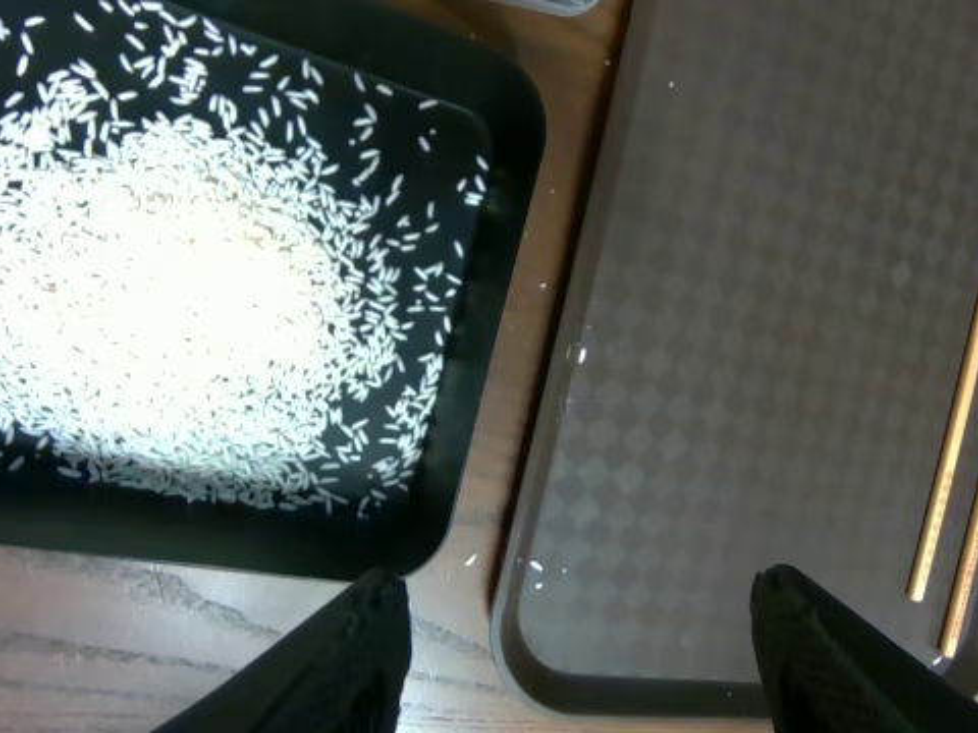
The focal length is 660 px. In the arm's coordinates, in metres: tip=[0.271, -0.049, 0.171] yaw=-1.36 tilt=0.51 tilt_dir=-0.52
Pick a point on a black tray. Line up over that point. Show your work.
Black tray: at (29, 510)
Going straight down, the gripper lands at: (414, 415)
Error right in the picture ≈ -0.124 m
Error up in the picture ≈ -0.024 m
Picture right, in the arm's axes = (cos(yaw), sin(yaw)) = (cos(-1.36), sin(-1.36)) = (0.209, -0.978)
Picture up, in the arm's axes = (-sin(yaw), cos(yaw)) = (0.978, 0.209)
Move = error right × picture right + error up × picture up = -0.124 × (0.209, -0.978) + (-0.024) × (0.978, 0.209) = (-0.049, 0.116) m
Goal = tip + move = (0.271, -0.049) + (-0.049, 0.116) = (0.222, 0.067) m
Length of the move = √((-0.049)² + 0.116²) = 0.126 m
Already lined up (within 0.02 m)? 0.126 ≥ 0.02, so no
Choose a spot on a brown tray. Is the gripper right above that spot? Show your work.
Brown tray: at (822, 123)
Going straight down, the gripper lands at: (414, 415)
Error right in the picture ≈ 0.186 m
Error up in the picture ≈ 0.132 m
Picture right, in the arm's axes = (cos(yaw), sin(yaw)) = (cos(-1.36), sin(-1.36)) = (0.209, -0.978)
Picture up, in the arm's axes = (-sin(yaw), cos(yaw)) = (0.978, 0.209)
Move = error right × picture right + error up × picture up = 0.186 × (0.209, -0.978) + 0.132 × (0.978, 0.209) = (0.168, -0.154) m
Goal = tip + move = (0.271, -0.049) + (0.168, -0.154) = (0.439, -0.203) m
Length of the move = √(0.168² + (-0.154)²) = 0.228 m
Lined up (within 0.02 m)? 0.228 ≥ 0.02, so no
